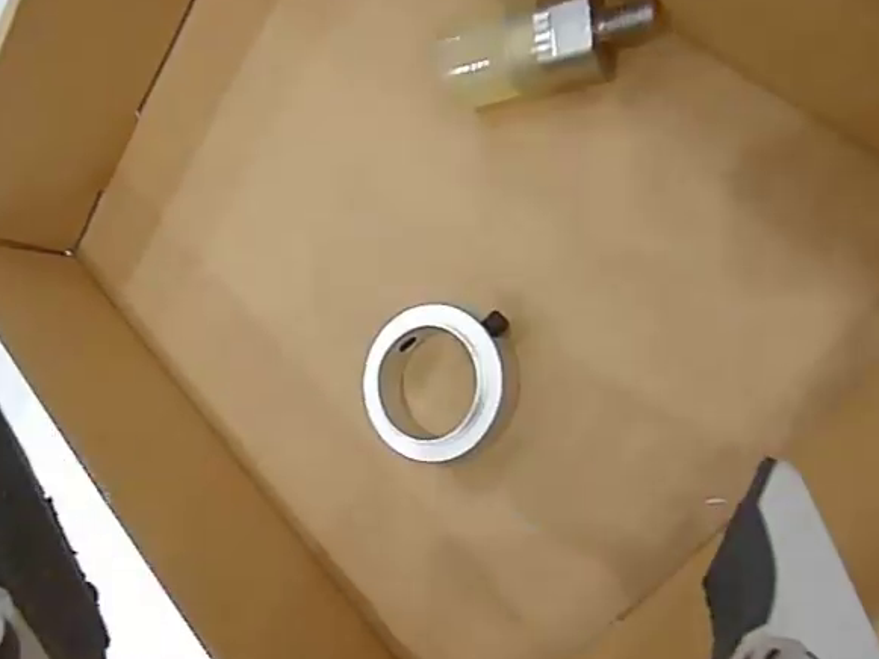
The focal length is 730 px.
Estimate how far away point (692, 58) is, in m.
0.190
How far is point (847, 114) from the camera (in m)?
0.164
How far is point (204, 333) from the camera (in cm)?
28.7
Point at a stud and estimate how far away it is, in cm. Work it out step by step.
Location: (531, 49)
Edge pixels: (438, 70), (661, 15)
Size in the image = √((661 − 438)² + (70 − 15)²) = 230 px
Real size ≈ 6.4 cm
Depth = focal length × real size / size in the image = 730 × 6.4 / 230 = 20.3 cm
